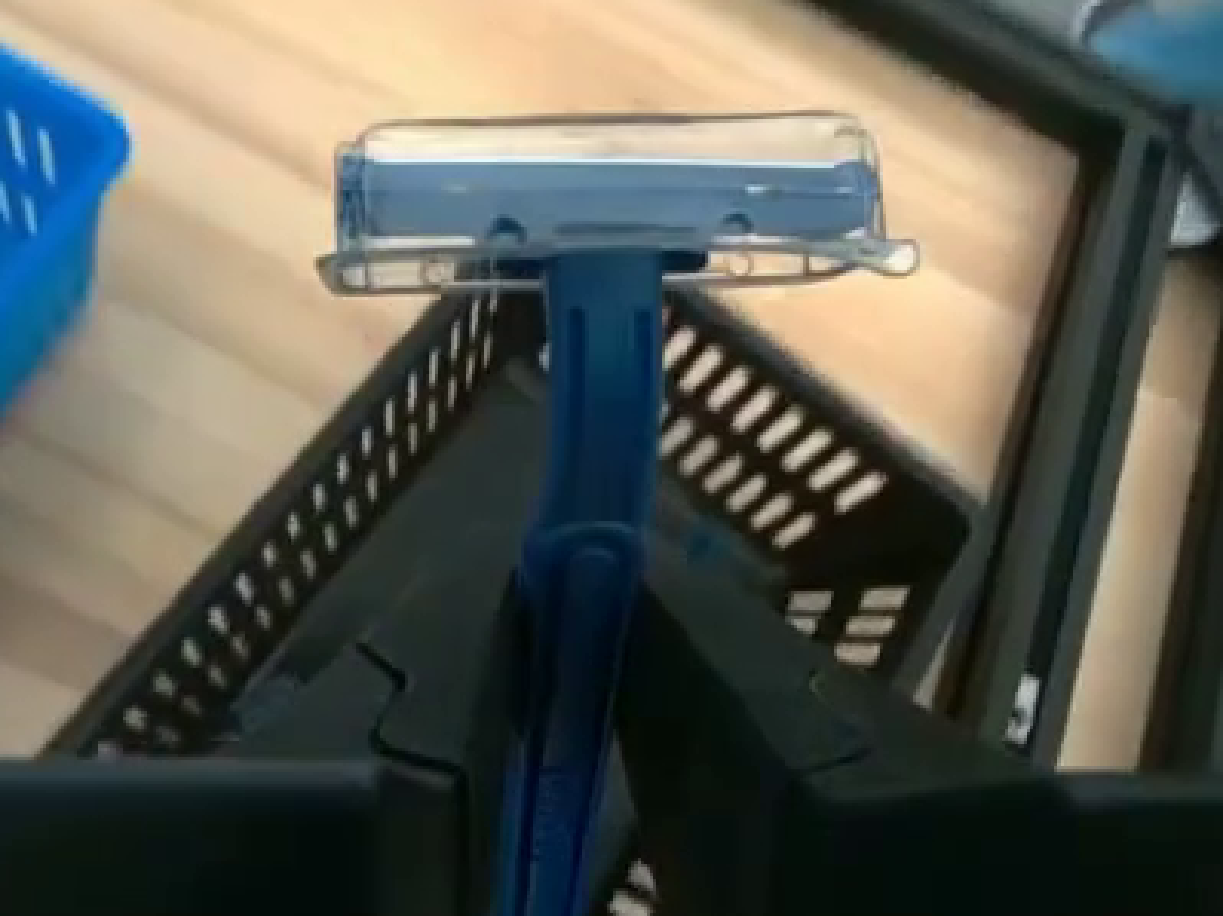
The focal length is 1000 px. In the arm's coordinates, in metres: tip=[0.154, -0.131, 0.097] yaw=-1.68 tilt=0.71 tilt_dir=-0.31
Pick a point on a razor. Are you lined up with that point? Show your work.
Razor: at (590, 212)
Where the gripper would land, going straight down: (579, 560)
Gap right in the picture ≈ -0.010 m
Gap up in the picture ≈ 0.018 m
Picture right, in the arm's axes = (cos(yaw), sin(yaw)) = (cos(-1.68), sin(-1.68)) = (-0.109, -0.994)
Picture up, in the arm's axes = (-sin(yaw), cos(yaw)) = (0.994, -0.109)
Move = gap right × picture right + gap up × picture up = -0.010 × (-0.109, -0.994) + 0.018 × (0.994, -0.109) = (0.019, 0.008) m
New position = tip + move = (0.154, -0.131) + (0.019, 0.008) = (0.173, -0.123) m
Distance to move = √(0.019² + 0.008²) = 0.021 m
Lined up (within 0.02 m)? 0.021 ≥ 0.02, so no
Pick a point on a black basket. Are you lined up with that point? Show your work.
Black basket: at (801, 503)
Where the gripper would land, going straight down: (579, 560)
Gap right in the picture ≈ 0.076 m
Gap up in the picture ≈ 0.030 m
Picture right, in the arm's axes = (cos(yaw), sin(yaw)) = (cos(-1.68), sin(-1.68)) = (-0.109, -0.994)
Picture up, in the arm's axes = (-sin(yaw), cos(yaw)) = (0.994, -0.109)
Move = gap right × picture right + gap up × picture up = 0.076 × (-0.109, -0.994) + 0.030 × (0.994, -0.109) = (0.022, -0.079) m
New position = tip + move = (0.154, -0.131) + (0.022, -0.079) = (0.176, -0.210) m
Distance to move = √(0.022² + (-0.079)²) = 0.082 m
Lined up (within 0.02 m)? 0.082 ≥ 0.02, so no
